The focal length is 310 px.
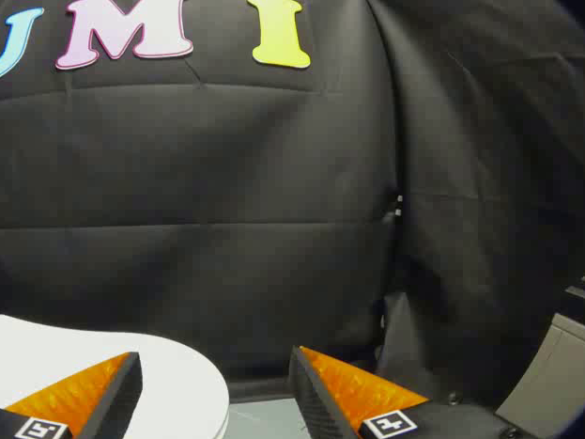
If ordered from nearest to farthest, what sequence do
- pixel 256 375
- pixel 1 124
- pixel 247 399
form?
pixel 1 124 → pixel 247 399 → pixel 256 375

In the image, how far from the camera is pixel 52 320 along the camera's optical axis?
545 mm

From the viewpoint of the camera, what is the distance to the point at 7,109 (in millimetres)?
454

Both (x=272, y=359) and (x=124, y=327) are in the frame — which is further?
(x=272, y=359)

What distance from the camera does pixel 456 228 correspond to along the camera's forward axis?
0.758 meters

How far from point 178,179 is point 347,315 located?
66.7 cm

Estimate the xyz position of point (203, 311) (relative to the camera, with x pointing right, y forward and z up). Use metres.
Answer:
(-0.214, 0.712, -0.265)

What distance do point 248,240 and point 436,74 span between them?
2.572 feet

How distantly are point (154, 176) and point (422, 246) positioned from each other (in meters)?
0.749

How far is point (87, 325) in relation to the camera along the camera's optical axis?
588 millimetres

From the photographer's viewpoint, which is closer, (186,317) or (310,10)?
(186,317)

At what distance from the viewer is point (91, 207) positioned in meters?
0.581

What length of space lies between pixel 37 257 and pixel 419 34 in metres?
1.309

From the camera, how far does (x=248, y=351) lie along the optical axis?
30.55 inches

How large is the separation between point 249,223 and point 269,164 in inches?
6.79

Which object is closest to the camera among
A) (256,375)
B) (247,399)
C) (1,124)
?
(1,124)

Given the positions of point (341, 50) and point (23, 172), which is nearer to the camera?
point (23, 172)

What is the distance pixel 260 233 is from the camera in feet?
2.476

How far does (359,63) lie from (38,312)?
1.222 meters

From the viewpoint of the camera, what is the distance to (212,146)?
687 millimetres

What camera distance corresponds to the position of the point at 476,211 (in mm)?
711

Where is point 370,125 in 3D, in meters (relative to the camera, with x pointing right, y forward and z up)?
(0.247, 0.872, 0.318)

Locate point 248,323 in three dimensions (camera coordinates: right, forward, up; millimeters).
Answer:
(-106, 766, -316)
